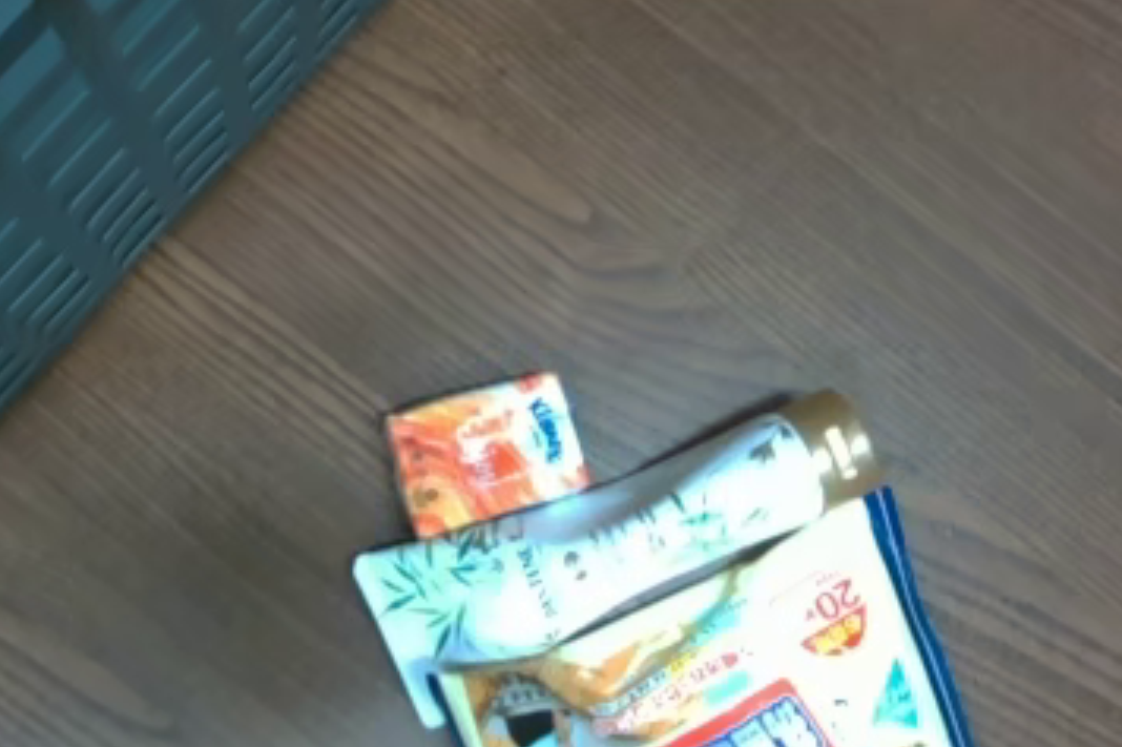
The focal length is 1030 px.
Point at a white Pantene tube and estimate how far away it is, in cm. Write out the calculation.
Position in the image: (486, 590)
Endpoints: (388, 646), (854, 413)
Apparent size = √((854 − 388)² + (646 − 413)²) = 521 px
Real size ≈ 21.2 cm
Distance = focal length × real size / apparent size = 1030 × 21.2 / 521 = 41.9 cm
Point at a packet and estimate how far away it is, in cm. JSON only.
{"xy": [745, 713], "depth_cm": 41.7}
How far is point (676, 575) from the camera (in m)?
0.417
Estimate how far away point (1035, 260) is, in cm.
47.0
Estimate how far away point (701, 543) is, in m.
0.406
